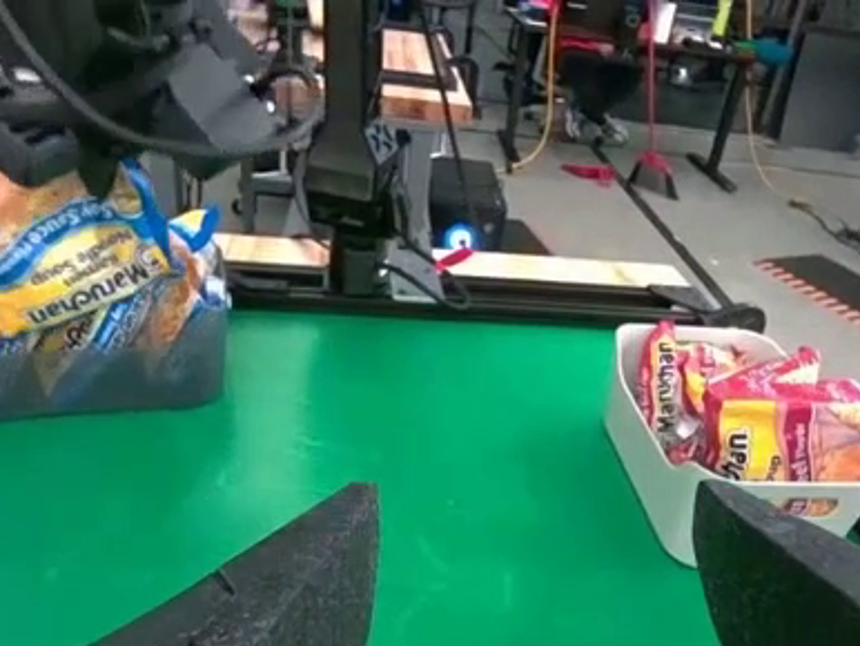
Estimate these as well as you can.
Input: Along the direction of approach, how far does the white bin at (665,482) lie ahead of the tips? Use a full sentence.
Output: Measured along the approach axis, the fingertips are short of the white bin at (665,482) by 13.0in.
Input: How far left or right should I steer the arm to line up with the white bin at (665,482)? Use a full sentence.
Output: I need to move sideways to line up with the white bin at (665,482), and the move is 4.1in right.
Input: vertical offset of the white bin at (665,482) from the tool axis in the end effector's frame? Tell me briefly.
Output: Go 6.3in down.
